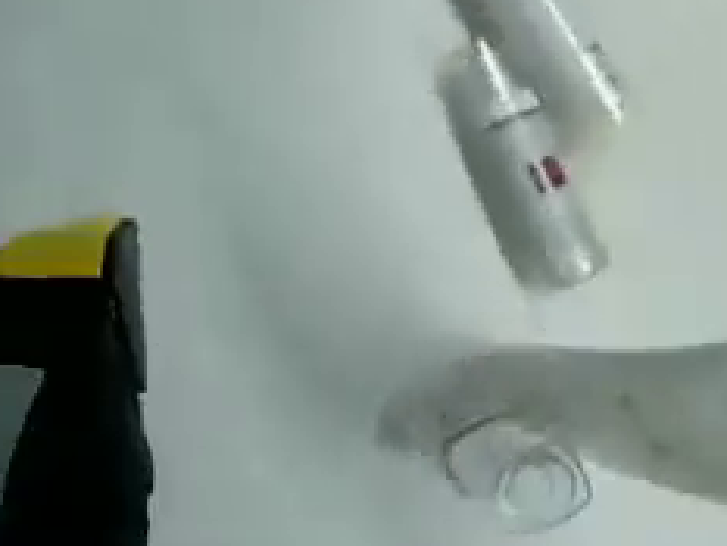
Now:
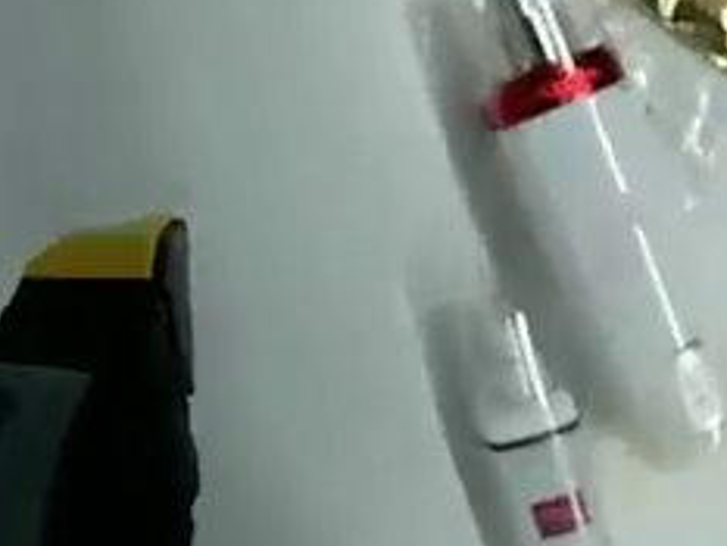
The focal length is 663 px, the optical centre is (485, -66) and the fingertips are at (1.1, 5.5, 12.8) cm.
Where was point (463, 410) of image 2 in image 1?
[464, 116]
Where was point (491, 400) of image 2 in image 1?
[480, 101]
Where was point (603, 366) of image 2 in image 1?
[544, 78]
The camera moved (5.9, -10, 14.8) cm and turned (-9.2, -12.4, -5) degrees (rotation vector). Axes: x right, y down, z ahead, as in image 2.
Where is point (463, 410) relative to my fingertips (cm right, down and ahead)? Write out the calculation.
Match in image 1: (464, 116)
Lens distortion: too large to triangulate
Estimated depth ≈ 16.7 cm
Right of the camera ≈ -0.7 cm
Down from the camera ≈ 14.8 cm
Offset = (right, down, depth) - fingertips = (-0.7, 14.8, 16.7) - (1.1, 5.5, 12.8) = (-1.8, 9.3, 3.9) cm
Is that point where the fingertips would close? no
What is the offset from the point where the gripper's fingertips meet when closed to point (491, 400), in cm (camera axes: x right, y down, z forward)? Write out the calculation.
Match in image 1: (480, 101)
Lens distortion: too large to triangulate
Estimated depth ≈ 14.9 cm
Right of the camera ≈ 0.2 cm
Down from the camera ≈ 12.8 cm
Offset = (right, down, depth) - fingertips = (0.2, 12.8, 14.9) - (1.1, 5.5, 12.8) = (-0.9, 7.3, 2.1) cm
Is that point where the fingertips would close? no
